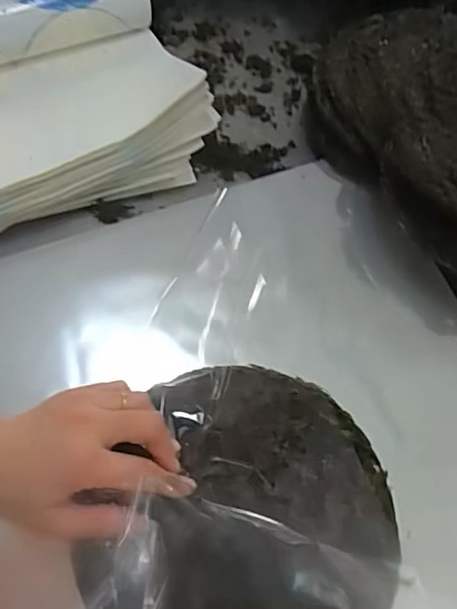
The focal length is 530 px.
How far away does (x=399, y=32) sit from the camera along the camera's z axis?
0.55m

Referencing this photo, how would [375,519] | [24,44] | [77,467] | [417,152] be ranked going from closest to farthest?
[77,467] < [375,519] < [417,152] < [24,44]

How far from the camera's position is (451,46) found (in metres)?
0.48

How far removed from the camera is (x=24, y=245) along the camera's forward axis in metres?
0.46

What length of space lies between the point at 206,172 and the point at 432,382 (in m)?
0.27

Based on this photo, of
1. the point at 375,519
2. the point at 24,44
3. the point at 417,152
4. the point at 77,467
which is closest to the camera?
the point at 77,467

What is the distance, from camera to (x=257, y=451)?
0.36m

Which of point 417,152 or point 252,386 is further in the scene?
point 417,152

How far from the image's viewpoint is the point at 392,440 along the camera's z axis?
418 mm

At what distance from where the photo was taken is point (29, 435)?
31.4 centimetres

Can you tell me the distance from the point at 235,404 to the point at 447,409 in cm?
17.0

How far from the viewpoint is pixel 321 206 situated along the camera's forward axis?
52.4cm

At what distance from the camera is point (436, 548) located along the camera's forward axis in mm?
385

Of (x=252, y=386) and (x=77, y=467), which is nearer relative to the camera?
(x=77, y=467)

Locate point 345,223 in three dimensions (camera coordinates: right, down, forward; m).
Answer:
(0.107, -0.077, 0.534)

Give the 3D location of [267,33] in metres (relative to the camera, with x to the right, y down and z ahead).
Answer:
(0.038, -0.302, 0.606)

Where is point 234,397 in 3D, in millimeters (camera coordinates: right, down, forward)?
(1, 66, 381)

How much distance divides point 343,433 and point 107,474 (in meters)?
0.16

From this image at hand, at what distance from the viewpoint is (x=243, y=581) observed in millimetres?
329

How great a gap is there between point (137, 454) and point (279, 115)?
38.0cm

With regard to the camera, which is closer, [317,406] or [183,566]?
[183,566]

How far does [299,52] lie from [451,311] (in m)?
0.31

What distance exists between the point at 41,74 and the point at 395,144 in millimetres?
356
